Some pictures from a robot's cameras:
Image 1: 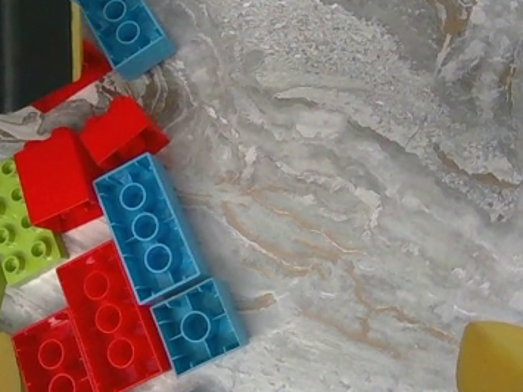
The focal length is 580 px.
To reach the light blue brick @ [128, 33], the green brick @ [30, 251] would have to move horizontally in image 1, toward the right.
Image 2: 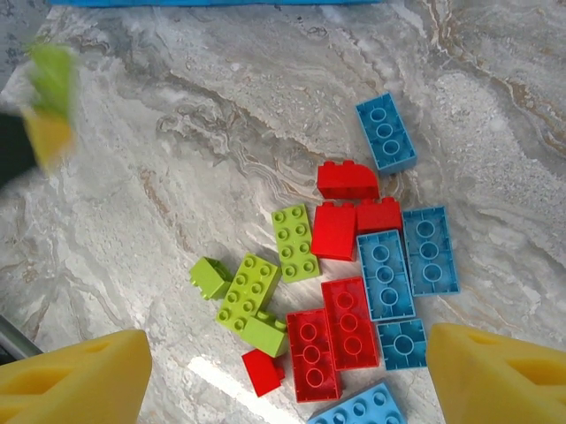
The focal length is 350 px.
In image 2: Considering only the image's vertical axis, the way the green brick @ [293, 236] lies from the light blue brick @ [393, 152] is down.
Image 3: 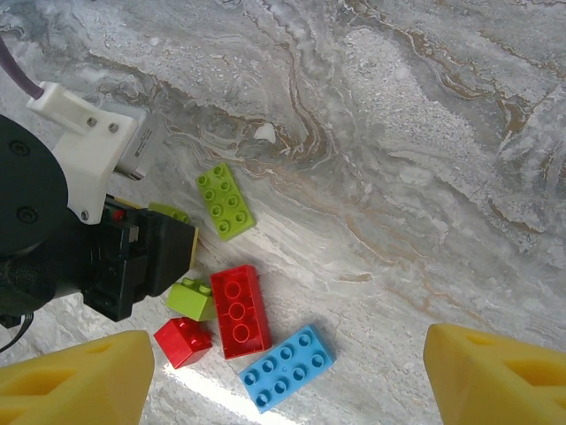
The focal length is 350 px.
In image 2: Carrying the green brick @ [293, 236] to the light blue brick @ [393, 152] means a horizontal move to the right in the frame.
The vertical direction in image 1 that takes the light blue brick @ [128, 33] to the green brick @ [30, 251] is down.
